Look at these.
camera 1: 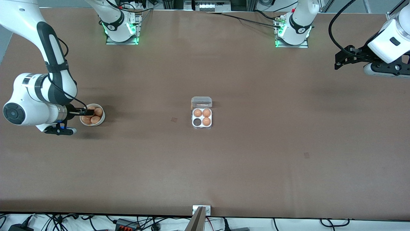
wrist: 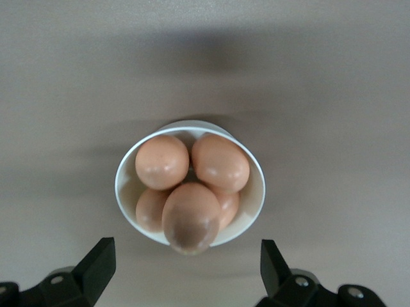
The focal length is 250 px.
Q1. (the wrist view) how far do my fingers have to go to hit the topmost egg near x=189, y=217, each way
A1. Roughly 0.001 m to the left, 0.012 m up and 0.017 m forward.

